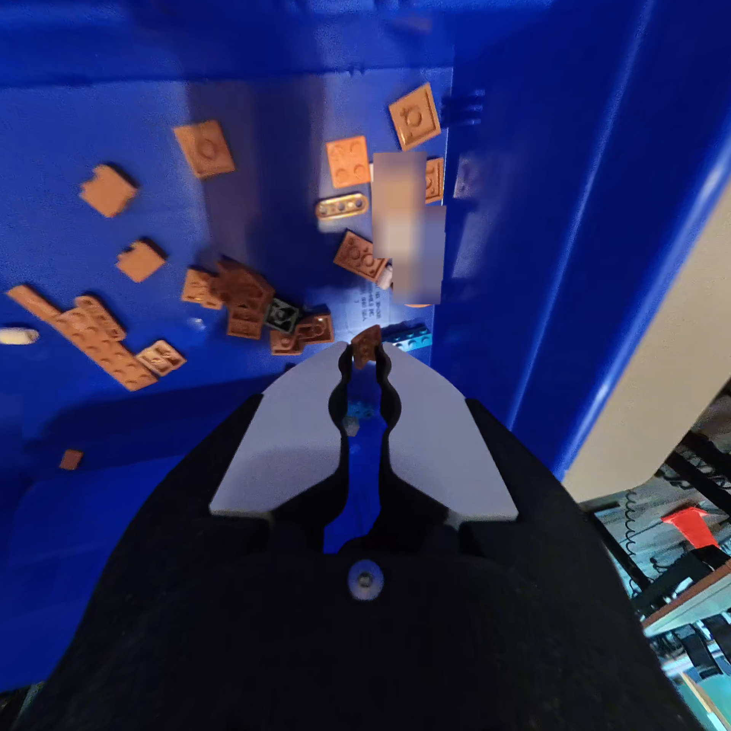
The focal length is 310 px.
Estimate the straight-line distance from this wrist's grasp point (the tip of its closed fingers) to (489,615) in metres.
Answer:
0.110

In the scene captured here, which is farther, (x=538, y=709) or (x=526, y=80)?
(x=526, y=80)

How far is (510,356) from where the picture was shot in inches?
4.89

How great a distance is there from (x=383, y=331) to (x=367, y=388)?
1.72 inches

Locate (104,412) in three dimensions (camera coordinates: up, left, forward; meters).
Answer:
(-0.027, 0.150, 0.176)

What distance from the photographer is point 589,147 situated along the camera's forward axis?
0.077m

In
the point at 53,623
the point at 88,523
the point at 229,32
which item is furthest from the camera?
the point at 88,523

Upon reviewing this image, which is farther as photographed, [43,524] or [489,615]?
[43,524]

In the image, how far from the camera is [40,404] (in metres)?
0.166

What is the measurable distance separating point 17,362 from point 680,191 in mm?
253

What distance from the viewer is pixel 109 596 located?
51mm

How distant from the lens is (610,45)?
68 mm

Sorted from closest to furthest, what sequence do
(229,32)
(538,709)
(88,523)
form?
(538,709), (229,32), (88,523)

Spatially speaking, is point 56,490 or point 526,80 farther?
point 56,490

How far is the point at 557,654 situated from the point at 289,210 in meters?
0.155

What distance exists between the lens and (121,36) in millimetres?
77

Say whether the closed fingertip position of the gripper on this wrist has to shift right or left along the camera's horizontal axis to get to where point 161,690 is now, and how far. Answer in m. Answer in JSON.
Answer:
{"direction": "left", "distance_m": 0.026}

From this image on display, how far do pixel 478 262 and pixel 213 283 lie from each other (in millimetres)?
120

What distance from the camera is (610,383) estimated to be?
9.0cm

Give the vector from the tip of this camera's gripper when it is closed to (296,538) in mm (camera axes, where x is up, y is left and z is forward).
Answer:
(-41, 13, -86)

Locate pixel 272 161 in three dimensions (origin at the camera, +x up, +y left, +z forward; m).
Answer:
(0.082, 0.038, 0.124)

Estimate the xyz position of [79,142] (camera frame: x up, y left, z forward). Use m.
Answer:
(0.080, 0.103, 0.110)

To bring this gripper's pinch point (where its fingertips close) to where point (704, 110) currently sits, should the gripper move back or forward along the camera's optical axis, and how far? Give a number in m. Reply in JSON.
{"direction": "back", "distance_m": 0.088}

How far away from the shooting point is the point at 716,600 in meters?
1.669

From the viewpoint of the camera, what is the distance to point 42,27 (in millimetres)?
70

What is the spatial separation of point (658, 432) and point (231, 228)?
436mm
